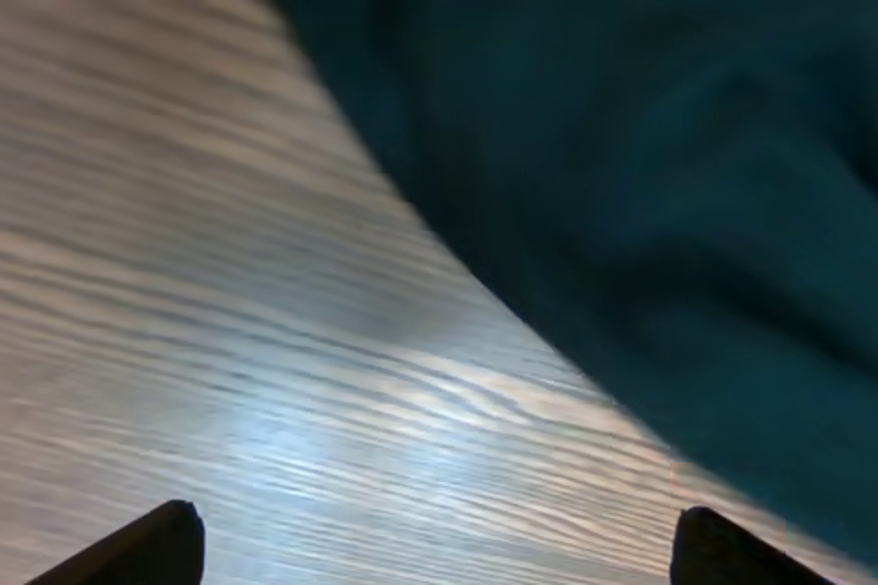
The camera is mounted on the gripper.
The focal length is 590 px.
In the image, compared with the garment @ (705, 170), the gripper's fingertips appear lower.
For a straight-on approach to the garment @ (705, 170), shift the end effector 0.08 metres to the right and 0.04 metres up.
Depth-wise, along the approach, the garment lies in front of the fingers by 0.10 metres.
